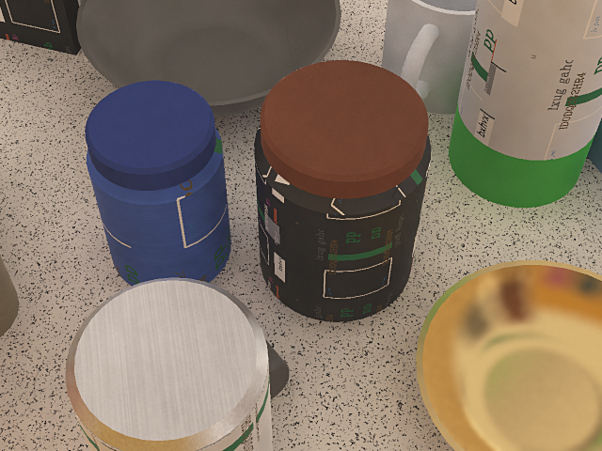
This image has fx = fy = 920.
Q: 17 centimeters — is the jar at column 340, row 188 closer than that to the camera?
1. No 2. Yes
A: 1
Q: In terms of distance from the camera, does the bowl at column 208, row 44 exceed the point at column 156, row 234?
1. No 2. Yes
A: 2
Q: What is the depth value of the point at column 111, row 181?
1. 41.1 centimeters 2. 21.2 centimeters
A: 1
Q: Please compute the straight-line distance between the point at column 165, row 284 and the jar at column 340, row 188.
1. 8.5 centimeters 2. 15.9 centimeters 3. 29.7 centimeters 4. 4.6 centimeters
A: 1
